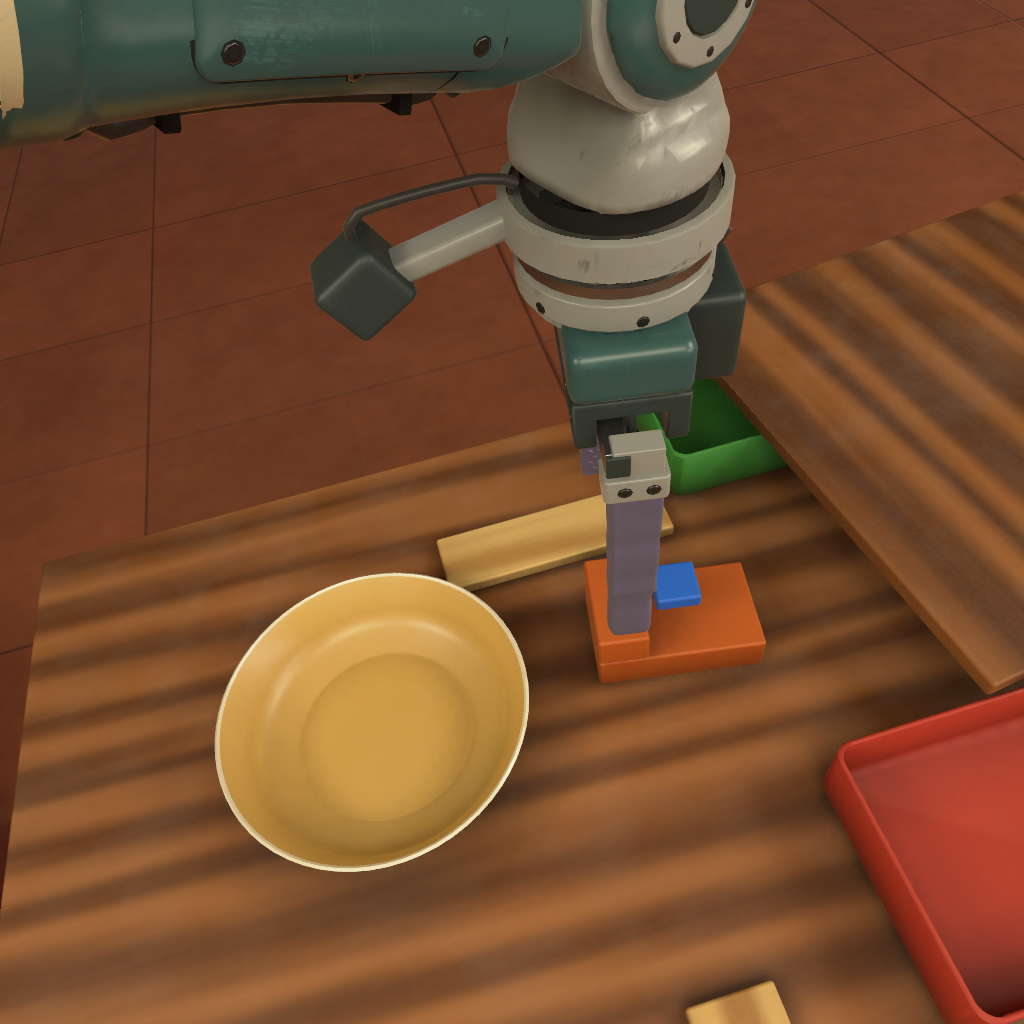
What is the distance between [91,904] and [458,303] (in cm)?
192.1

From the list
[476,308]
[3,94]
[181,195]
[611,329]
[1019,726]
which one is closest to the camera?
[3,94]

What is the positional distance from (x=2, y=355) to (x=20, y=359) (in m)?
0.067

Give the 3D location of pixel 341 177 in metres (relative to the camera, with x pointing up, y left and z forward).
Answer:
(1.093, 0.557, 2.689)

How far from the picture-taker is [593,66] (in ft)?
0.604

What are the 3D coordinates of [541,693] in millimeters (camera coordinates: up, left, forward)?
(-112, -18, 509)

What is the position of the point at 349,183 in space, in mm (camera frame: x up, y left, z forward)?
(1062, 525, 2660)

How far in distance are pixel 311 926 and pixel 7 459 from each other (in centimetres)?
198.0

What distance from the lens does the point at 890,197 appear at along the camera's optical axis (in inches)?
90.46

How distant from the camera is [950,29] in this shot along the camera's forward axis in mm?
2863

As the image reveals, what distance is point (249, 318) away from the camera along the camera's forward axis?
2.273 metres

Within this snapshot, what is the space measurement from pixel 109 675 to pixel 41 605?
92mm

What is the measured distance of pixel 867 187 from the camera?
2.339m

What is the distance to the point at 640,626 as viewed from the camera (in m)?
0.347

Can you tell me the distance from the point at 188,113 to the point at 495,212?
0.328 feet

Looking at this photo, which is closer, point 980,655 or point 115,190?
point 980,655

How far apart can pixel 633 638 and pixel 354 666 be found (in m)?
0.182

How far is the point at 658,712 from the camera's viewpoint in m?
0.493

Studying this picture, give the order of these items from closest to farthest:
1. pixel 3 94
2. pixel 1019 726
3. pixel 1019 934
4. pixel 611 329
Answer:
pixel 3 94 < pixel 611 329 < pixel 1019 934 < pixel 1019 726

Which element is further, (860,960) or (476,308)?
(476,308)

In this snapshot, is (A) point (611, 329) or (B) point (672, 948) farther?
(B) point (672, 948)

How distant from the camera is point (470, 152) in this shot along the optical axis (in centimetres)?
269.9

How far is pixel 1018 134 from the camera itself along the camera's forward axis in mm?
2421
